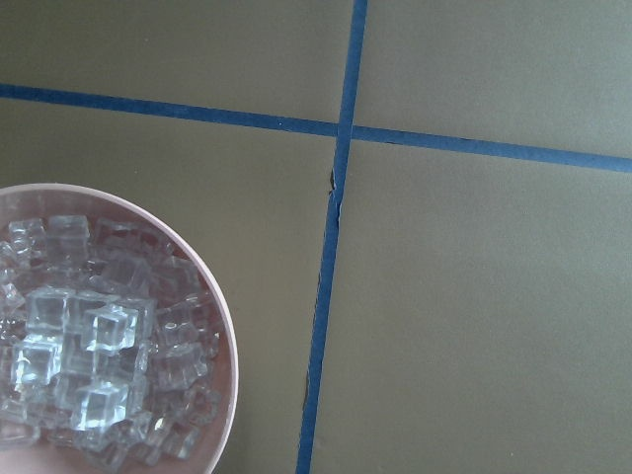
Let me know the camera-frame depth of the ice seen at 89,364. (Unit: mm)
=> 282 mm.
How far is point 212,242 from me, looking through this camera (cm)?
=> 33.3 cm.
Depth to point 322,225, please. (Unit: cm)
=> 33.3 cm.
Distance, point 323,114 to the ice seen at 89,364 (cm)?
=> 22.8 cm.
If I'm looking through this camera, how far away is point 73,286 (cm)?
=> 28.5 cm.
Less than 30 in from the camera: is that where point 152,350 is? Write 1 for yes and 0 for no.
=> 1
